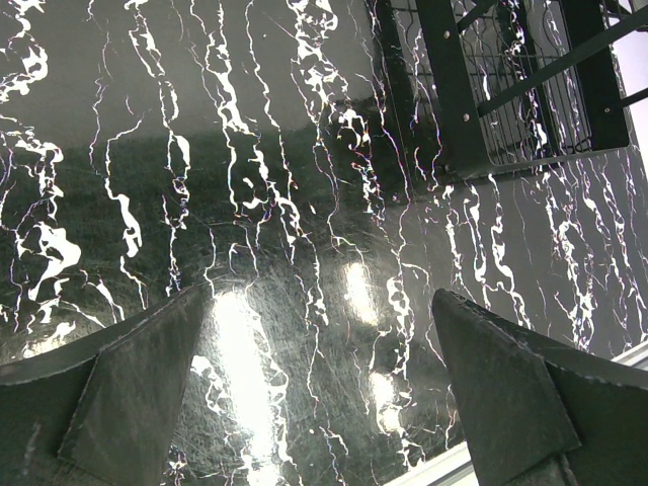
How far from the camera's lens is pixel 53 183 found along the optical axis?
30.7cm

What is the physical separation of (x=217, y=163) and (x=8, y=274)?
18.2 centimetres

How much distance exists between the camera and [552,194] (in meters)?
0.565

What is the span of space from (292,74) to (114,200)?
0.216 m

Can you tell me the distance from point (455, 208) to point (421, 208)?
0.170 feet

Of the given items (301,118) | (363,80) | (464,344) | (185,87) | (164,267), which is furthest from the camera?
(363,80)

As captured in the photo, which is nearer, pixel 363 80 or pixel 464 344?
pixel 464 344

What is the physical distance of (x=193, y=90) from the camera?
363mm

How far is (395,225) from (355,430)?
0.219 metres

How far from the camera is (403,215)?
448 millimetres

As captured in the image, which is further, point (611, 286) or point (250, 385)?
point (611, 286)

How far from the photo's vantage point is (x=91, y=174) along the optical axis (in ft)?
1.048

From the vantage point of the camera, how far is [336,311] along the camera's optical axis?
0.399 meters

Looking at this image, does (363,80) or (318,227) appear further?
(363,80)

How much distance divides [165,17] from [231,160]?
14.3 centimetres

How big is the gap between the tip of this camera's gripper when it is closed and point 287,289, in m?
0.234

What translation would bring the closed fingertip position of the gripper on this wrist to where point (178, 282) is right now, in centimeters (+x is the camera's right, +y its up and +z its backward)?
(-12.4, -1.2, -18.9)

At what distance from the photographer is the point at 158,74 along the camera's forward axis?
13.83 inches

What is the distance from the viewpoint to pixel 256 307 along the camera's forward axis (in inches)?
14.35

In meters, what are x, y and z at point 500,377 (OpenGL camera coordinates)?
(0.042, -0.031, -0.094)

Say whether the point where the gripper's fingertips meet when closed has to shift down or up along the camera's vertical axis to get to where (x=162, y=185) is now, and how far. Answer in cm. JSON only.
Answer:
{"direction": "up", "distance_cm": 7.2}

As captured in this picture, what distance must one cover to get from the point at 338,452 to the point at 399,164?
0.311m

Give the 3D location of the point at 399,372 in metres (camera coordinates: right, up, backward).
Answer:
(0.079, -0.134, -0.422)

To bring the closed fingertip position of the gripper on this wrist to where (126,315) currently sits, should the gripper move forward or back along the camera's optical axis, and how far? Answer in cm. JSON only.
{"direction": "forward", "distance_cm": 16.9}

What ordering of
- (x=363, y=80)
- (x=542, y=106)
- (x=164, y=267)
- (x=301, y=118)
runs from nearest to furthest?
(x=164, y=267), (x=301, y=118), (x=363, y=80), (x=542, y=106)

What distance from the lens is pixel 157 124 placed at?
1.134 ft

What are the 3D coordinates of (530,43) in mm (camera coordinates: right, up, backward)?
(307, 306, -587)
